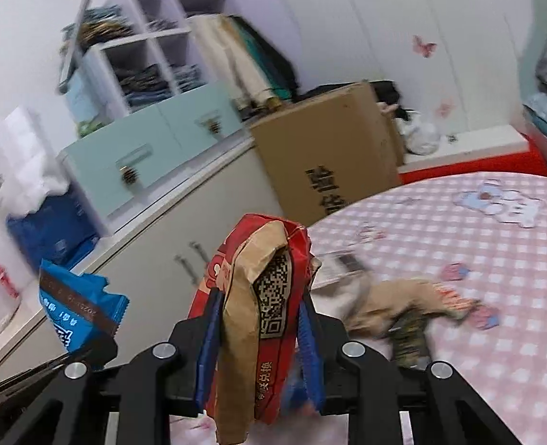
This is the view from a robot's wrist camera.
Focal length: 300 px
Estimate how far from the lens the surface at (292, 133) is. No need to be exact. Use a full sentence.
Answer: The surface at (292, 133) has a depth from the camera of 102 centimetres.
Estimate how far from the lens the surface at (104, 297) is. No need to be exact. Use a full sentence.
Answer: The surface at (104, 297) has a depth from the camera of 19 centimetres.
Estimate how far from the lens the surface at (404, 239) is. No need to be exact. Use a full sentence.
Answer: The surface at (404, 239) has a depth from the camera of 34 centimetres.
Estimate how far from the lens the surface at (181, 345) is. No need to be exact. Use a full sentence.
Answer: The surface at (181, 345) has a depth from the camera of 8 centimetres.
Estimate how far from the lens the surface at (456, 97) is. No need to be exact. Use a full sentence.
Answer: The surface at (456, 97) has a depth from the camera of 123 centimetres.
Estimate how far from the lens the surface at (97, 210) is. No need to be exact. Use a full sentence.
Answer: The surface at (97, 210) has a depth from the camera of 73 centimetres.
